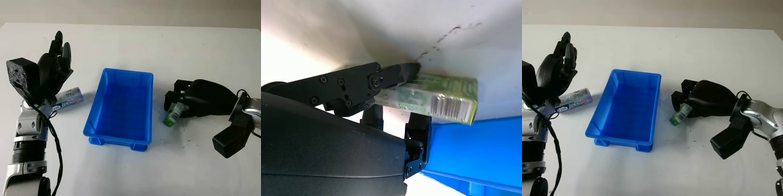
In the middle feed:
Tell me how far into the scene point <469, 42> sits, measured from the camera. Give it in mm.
~115 millimeters
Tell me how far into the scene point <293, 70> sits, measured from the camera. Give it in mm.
~222 millimeters
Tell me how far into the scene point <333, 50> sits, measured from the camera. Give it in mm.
~165 millimeters
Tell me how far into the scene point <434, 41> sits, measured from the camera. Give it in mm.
~123 millimeters
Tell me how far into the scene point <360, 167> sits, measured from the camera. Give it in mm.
~69 millimeters
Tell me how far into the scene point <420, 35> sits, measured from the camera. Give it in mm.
~122 millimeters
